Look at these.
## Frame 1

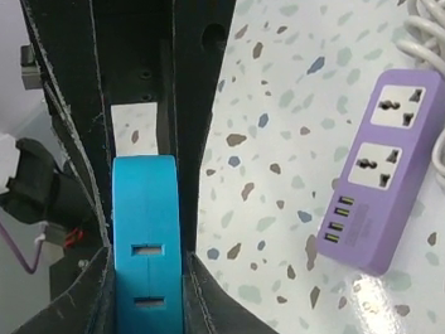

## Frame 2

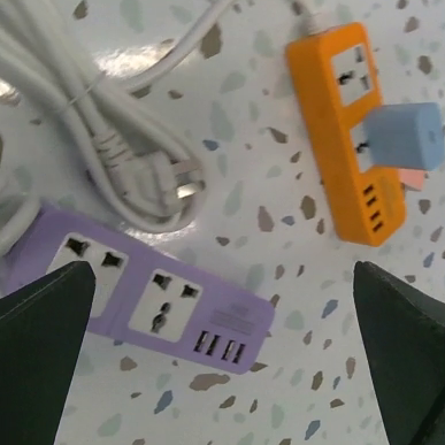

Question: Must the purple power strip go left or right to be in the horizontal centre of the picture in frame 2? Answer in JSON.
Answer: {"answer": "right"}

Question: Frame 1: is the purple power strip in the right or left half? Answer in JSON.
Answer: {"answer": "right"}

